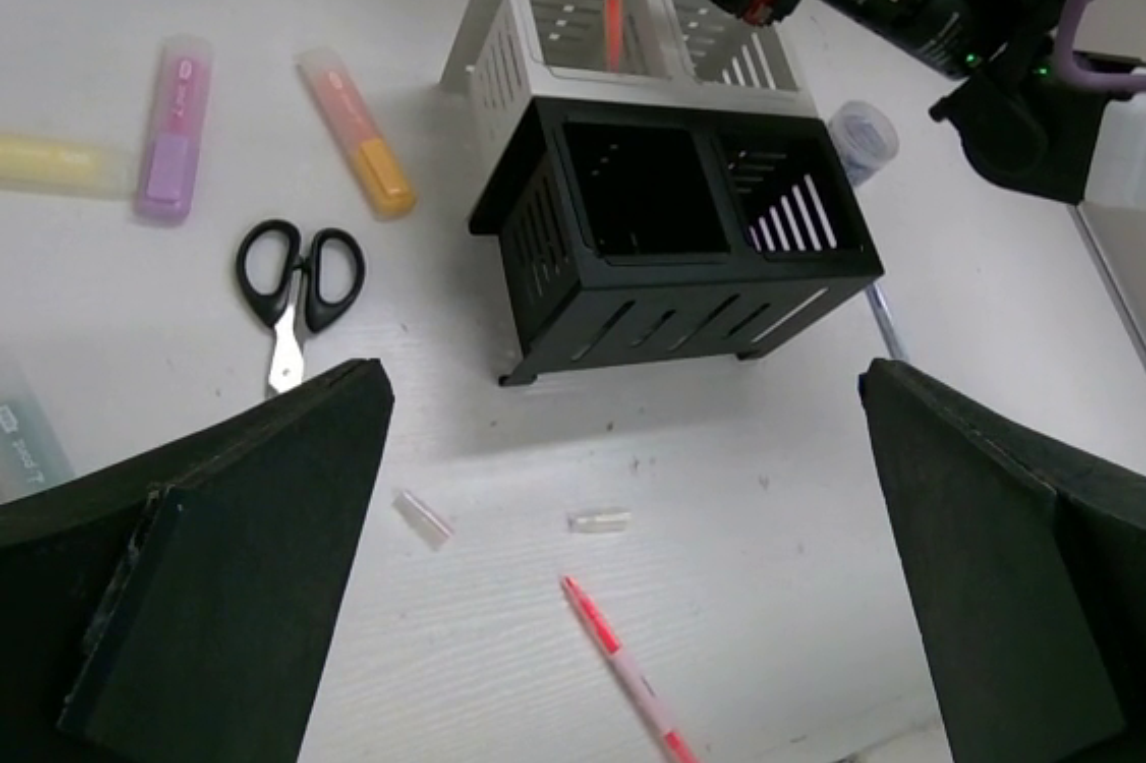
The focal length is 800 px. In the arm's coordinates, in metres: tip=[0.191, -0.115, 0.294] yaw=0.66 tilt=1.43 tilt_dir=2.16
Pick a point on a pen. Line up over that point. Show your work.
Pen: at (621, 662)
Where the gripper would land: (386, 601)
Error right in the image ≈ 0.122 m
Error up in the image ≈ -0.022 m
Image right, in the arm's axes = (cos(yaw), sin(yaw)) = (cos(0.66), sin(0.66)) = (0.790, 0.613)
Image up, in the arm's axes = (-sin(yaw), cos(yaw)) = (-0.613, 0.790)
Move = error right × image right + error up × image up = 0.122 × (0.790, 0.613) + (-0.022) × (-0.613, 0.790) = (0.110, 0.057) m
Target = tip + move = (0.191, -0.115) + (0.110, 0.057) = (0.301, -0.058) m
Length of the move = √(0.110² + 0.057²) = 0.124 m
Lined up before moving (within 0.02 m)? 0.124 ≥ 0.02, so no
